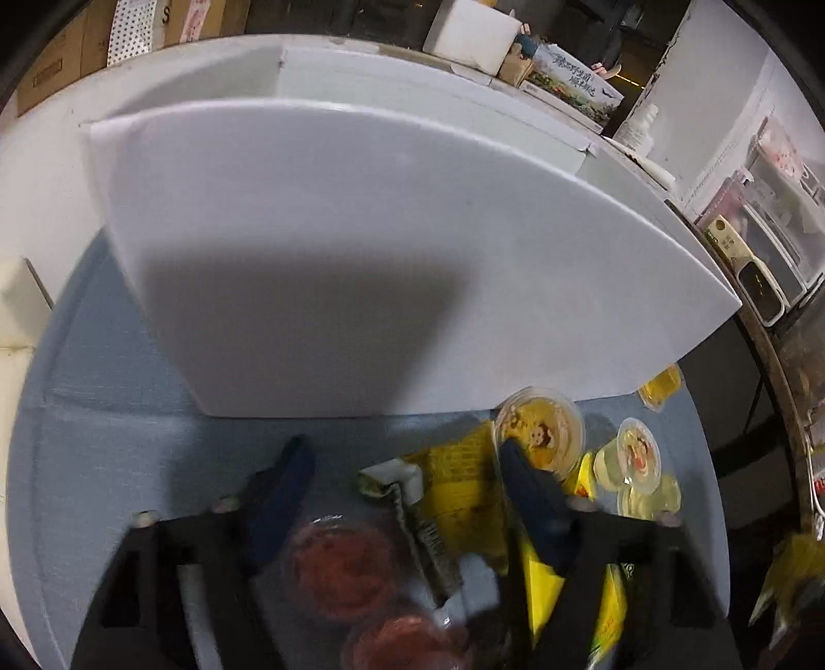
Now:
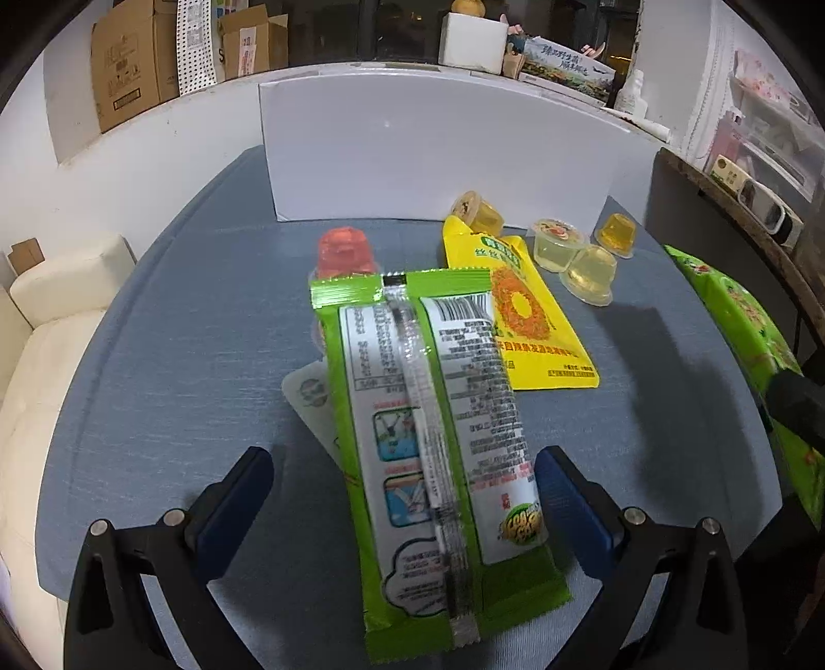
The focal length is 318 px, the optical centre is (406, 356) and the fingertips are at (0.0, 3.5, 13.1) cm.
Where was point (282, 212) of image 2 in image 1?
[197, 401]
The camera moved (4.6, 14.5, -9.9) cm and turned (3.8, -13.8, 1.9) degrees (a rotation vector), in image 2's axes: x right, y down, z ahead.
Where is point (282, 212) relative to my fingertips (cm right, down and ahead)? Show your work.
Match in image 1: (197, 401)
Lens distortion: too large to triangulate
Depth by eye ≈ 22.4 cm
Right of the camera ≈ -10.0 cm
Down from the camera ≈ -11.7 cm
From the fingertips = (right, down, depth) − fingertips = (-10.0, -11.7, 22.4) − (0.0, 3.5, 13.1) = (-10.0, -15.2, 9.3) cm
Between the fingers? no
